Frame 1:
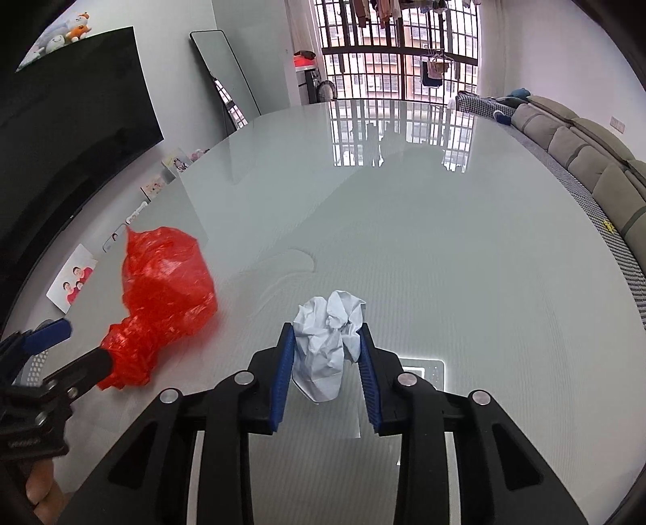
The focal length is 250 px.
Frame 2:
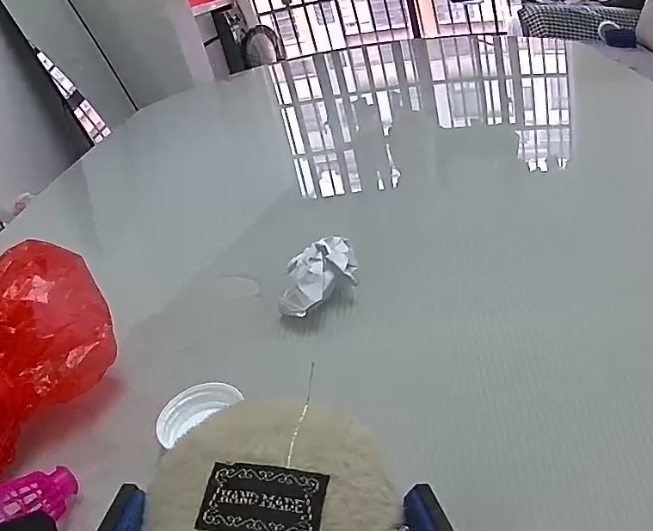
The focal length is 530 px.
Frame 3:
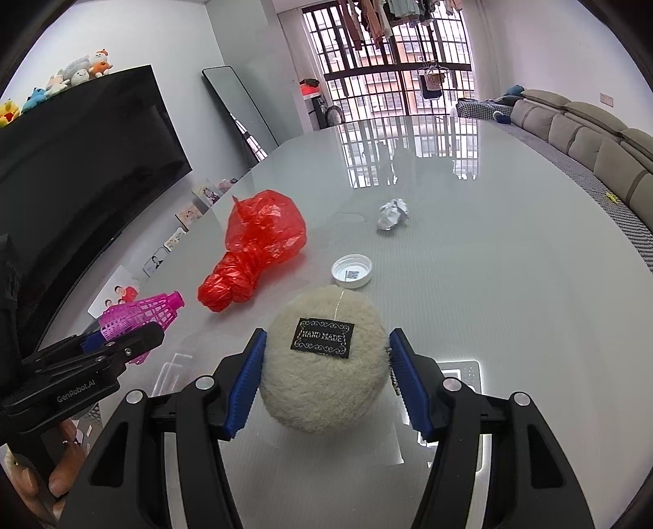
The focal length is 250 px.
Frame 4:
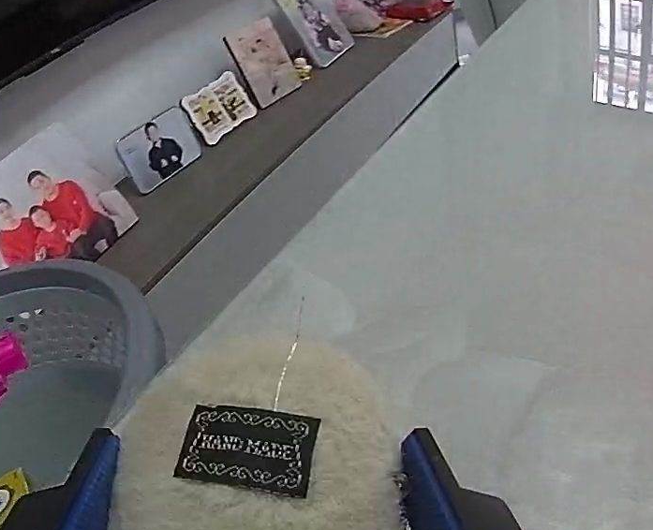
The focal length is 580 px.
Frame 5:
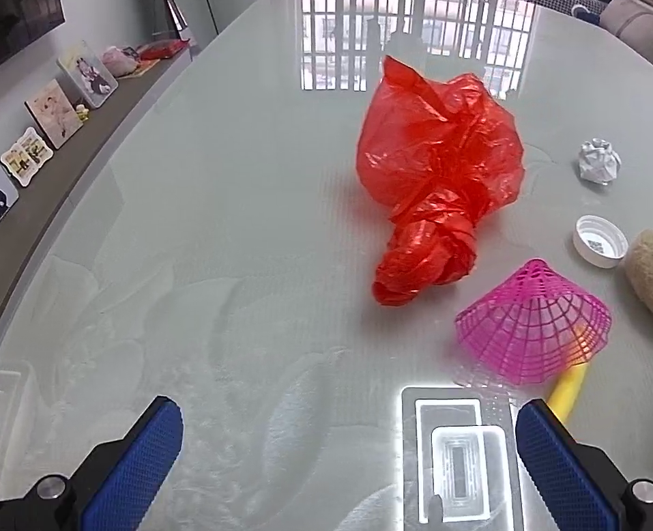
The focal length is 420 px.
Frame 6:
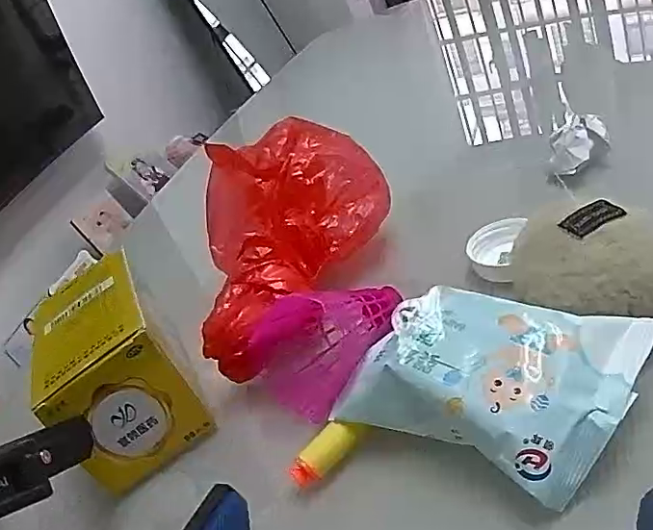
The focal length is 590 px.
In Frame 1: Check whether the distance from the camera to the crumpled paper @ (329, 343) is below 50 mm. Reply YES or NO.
NO.
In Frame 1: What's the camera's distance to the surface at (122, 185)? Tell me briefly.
Roughly 900 mm from the viewpoint.
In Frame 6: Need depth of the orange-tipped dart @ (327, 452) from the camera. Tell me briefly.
About 213 mm from the camera.
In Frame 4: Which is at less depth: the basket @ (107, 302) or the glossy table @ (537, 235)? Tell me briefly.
Looks like the glossy table.
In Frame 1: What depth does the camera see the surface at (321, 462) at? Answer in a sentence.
Its depth is about 116 mm.
